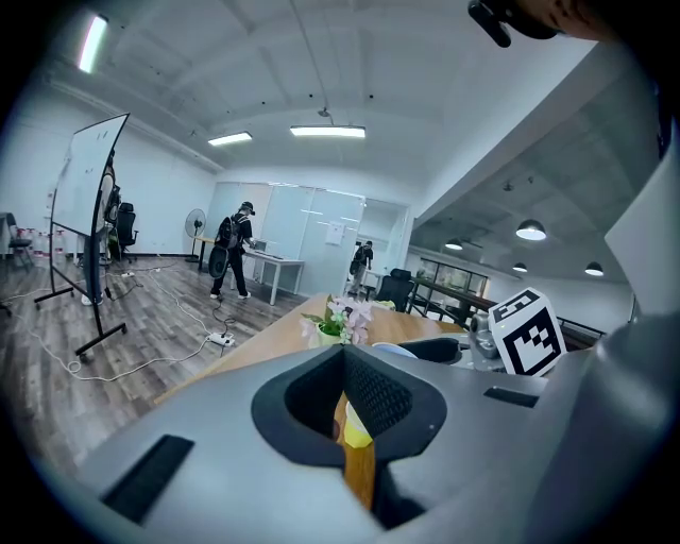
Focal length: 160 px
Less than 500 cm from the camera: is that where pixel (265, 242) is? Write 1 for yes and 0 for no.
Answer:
1
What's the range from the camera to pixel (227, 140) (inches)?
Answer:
94.7 in
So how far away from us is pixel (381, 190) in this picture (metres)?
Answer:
3.230 m
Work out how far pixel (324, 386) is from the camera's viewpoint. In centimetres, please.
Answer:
7.8 cm
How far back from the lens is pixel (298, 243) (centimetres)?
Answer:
352.4 cm
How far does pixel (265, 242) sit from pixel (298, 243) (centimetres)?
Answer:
82.4 cm
